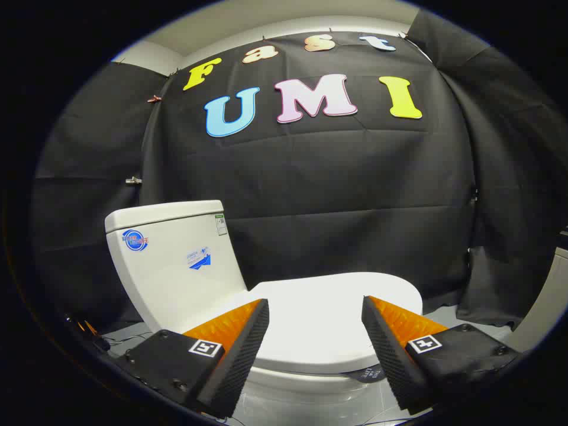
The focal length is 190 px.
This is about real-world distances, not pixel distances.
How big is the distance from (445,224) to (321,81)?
0.94 meters

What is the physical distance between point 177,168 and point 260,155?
484 millimetres

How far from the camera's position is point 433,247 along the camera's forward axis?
648 millimetres

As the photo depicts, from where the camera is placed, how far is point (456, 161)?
23.12 inches

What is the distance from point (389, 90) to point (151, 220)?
104.0cm

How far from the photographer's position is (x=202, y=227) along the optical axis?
0.48 metres

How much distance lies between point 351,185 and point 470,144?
2.299 feet

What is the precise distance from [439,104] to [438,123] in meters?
0.15

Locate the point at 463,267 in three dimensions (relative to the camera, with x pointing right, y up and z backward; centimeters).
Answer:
(86.7, -30.6, -60.7)

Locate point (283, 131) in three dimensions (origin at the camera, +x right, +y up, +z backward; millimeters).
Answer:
(-15, 394, -757)

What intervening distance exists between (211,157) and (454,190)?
1127 mm

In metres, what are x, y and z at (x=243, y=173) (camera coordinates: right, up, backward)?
(-0.179, 0.194, -0.815)

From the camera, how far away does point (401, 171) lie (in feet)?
2.17

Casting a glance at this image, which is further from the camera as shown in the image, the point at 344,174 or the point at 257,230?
the point at 257,230

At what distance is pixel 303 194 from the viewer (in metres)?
0.77

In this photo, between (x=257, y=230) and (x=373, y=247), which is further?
(x=257, y=230)

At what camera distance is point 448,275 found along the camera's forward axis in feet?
2.07

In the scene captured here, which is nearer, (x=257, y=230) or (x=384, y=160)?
(x=384, y=160)

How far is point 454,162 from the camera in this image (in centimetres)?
59.1

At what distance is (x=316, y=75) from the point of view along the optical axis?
0.69m

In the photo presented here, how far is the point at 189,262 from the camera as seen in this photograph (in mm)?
408
